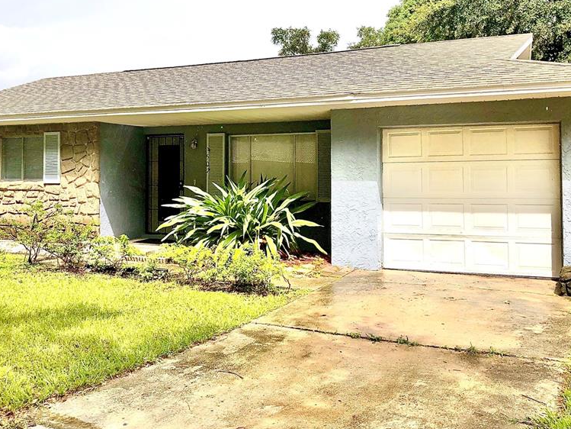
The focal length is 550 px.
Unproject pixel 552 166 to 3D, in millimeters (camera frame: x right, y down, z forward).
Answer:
(3619, -651, 7774)

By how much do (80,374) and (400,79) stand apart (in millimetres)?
6420

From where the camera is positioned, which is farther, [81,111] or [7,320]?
[81,111]

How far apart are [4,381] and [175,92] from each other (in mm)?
7590

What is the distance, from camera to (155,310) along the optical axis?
224 inches

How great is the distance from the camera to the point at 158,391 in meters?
3.54

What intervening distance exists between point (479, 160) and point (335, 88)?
2.38 metres

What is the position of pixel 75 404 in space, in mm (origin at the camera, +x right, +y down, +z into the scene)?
(-1294, 1165, 3323)

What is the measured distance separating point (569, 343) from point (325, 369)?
221cm

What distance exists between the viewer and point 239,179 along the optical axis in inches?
433

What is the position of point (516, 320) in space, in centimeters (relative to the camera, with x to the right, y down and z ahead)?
(226, 104, 561)

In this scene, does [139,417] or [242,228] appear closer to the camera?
[139,417]

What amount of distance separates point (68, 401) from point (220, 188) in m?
6.85

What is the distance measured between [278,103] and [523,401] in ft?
20.0

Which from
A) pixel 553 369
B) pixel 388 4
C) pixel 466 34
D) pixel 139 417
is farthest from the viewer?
pixel 388 4

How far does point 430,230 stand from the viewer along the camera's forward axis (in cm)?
842

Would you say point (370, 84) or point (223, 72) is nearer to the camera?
point (370, 84)

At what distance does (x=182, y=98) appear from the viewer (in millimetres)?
9650

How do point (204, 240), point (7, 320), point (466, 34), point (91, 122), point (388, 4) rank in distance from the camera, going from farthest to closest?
point (388, 4)
point (466, 34)
point (91, 122)
point (204, 240)
point (7, 320)

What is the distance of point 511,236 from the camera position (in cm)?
802

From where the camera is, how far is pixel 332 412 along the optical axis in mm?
3260

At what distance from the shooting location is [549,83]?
6.96 meters

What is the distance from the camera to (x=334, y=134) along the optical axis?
28.3ft
